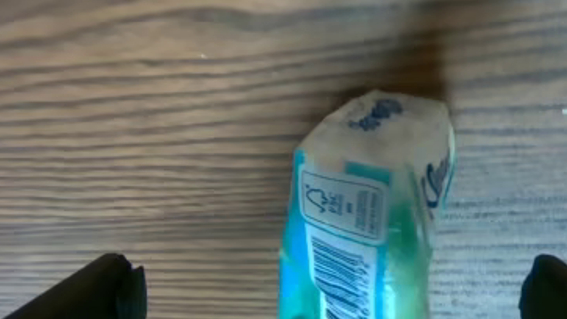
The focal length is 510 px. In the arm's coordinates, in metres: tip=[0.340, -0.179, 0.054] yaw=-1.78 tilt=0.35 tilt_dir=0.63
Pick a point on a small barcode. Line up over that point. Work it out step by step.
Small barcode: pixel (339, 268)
Spot straight below the gripper: (326, 251)
Gap right in the image ~ 0.004 m
Gap up in the image ~ -0.002 m
Image right, in the arm's axes = (cos(yaw), sin(yaw)) = (cos(-1.78), sin(-1.78)) = (-0.208, -0.978)
Image up, in the arm's axes = (-sin(yaw), cos(yaw)) = (0.978, -0.208)
Move = gap right * image right + gap up * image up = 0.004 * (-0.208, -0.978) + (-0.002) * (0.978, -0.208) = (-0.003, -0.003) m
Goal = tip + move = (0.340, -0.179) + (-0.003, -0.003) = (0.337, -0.182) m
Length of the move = sqrt((-0.003)**2 + (-0.003)**2) = 0.004 m
Lined up to begin with (within 0.02 m)? 0.004 < 0.02, so yes
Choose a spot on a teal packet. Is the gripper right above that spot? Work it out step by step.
Teal packet: pixel (374, 158)
Spot straight below the gripper: (326, 251)
Gap right in the image ~ 0.009 m
Gap up in the image ~ 0.020 m
Image right, in the arm's axes = (cos(yaw), sin(yaw)) = (cos(-1.78), sin(-1.78)) = (-0.208, -0.978)
Image up, in the arm's axes = (-sin(yaw), cos(yaw)) = (0.978, -0.208)
Move = gap right * image right + gap up * image up = 0.009 * (-0.208, -0.978) + 0.020 * (0.978, -0.208) = (0.018, -0.013) m
Goal = tip + move = (0.340, -0.179) + (0.018, -0.013) = (0.358, -0.192) m
Length of the move = sqrt(0.018**2 + (-0.013)**2) = 0.022 m
Lined up (within 0.02 m)? 0.022 >= 0.02, so no
